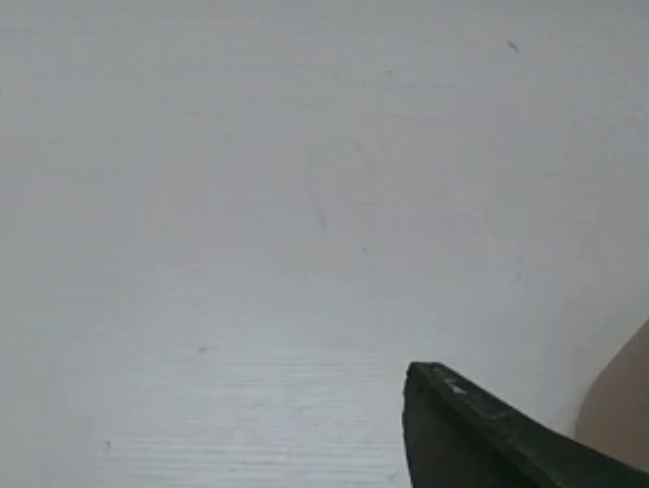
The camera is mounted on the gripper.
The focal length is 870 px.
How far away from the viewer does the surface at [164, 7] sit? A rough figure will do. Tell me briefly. That's 609 mm.
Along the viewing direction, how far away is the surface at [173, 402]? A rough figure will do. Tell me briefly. Roughly 468 mm from the viewpoint.
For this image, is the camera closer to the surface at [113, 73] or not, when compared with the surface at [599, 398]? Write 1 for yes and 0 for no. 0
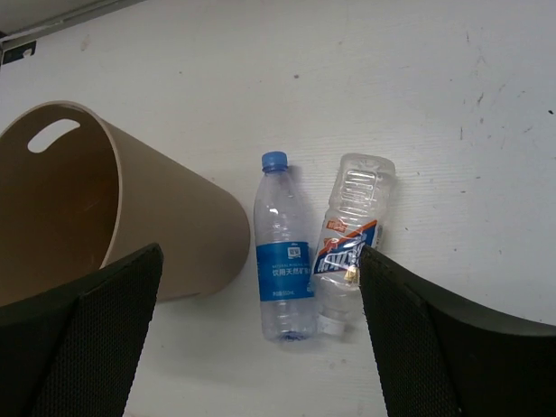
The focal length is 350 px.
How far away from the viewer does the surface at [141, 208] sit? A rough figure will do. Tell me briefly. That's 260 mm.
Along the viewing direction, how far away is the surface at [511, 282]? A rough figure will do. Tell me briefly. Roughly 363 mm from the viewpoint.
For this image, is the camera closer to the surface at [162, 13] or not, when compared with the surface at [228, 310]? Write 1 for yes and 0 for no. 0
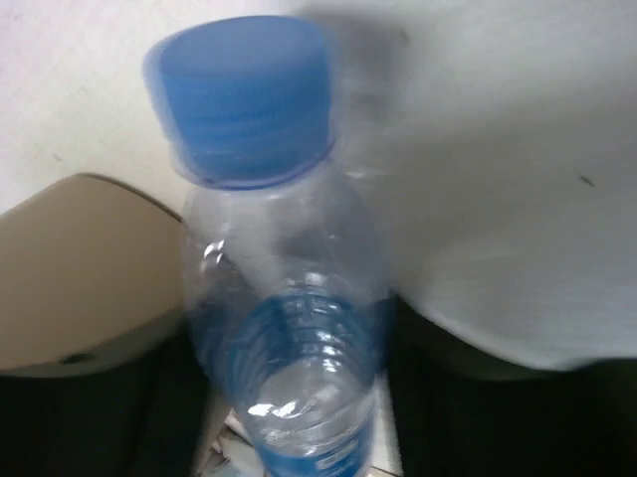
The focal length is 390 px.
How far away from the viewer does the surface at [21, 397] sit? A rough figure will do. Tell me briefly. That's 47 mm.
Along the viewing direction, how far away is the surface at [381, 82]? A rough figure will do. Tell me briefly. Roughly 93 mm from the viewpoint.
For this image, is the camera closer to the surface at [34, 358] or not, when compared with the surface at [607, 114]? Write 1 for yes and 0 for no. 0
